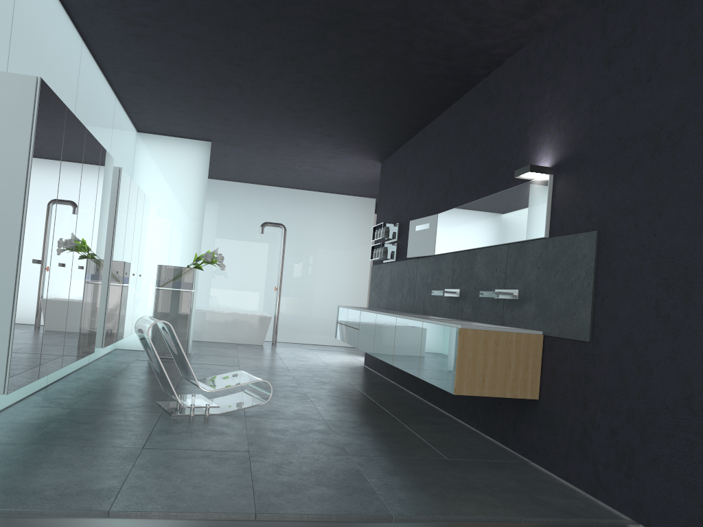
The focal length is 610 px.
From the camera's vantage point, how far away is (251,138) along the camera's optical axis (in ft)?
34.0

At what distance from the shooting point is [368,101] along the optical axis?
311 inches

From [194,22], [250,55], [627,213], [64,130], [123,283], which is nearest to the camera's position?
[627,213]

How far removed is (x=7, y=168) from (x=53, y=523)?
2463mm

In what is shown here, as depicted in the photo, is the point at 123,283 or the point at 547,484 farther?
the point at 123,283

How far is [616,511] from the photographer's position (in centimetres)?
393

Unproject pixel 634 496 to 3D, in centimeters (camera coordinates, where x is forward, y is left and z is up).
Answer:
(377, -175, -136)

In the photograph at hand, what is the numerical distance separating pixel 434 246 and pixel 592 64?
3.48 metres

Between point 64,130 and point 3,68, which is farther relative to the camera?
point 64,130

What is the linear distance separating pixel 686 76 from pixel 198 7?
418 cm

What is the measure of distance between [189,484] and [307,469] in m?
0.87

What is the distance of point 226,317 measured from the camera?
13404 millimetres

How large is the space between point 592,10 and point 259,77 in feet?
13.1

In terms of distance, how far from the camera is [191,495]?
353cm

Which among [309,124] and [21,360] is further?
[309,124]

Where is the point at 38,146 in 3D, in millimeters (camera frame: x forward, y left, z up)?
(4319, 2224, 925)

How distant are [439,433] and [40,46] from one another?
505 centimetres

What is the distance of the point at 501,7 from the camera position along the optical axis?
517cm

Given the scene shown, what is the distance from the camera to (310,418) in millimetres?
6005

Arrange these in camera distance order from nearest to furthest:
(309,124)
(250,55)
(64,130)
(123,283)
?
(64,130), (250,55), (123,283), (309,124)

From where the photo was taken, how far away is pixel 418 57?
635 cm

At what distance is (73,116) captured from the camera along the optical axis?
5145 mm

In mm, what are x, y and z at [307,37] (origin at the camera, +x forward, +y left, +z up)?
(6097, 437, 2399)
